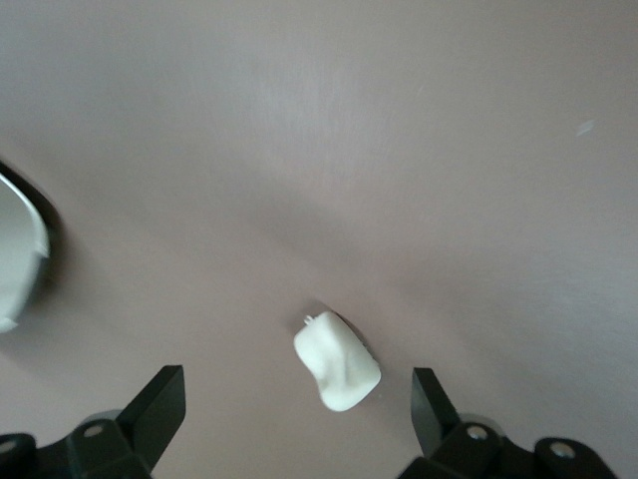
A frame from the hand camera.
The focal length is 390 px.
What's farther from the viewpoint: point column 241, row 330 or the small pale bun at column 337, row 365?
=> point column 241, row 330
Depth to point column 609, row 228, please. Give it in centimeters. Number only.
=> 23.8
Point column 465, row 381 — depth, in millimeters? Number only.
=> 270
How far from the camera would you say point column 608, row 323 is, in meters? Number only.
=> 0.245
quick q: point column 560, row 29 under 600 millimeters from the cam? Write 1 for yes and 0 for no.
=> 1
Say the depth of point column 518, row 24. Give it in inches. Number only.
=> 9.3
